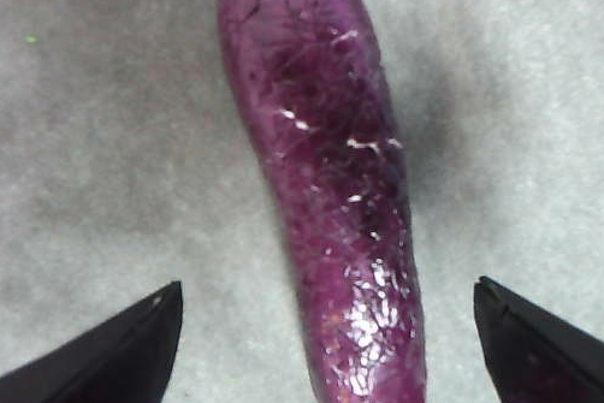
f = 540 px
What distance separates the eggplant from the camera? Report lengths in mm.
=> approx. 122mm
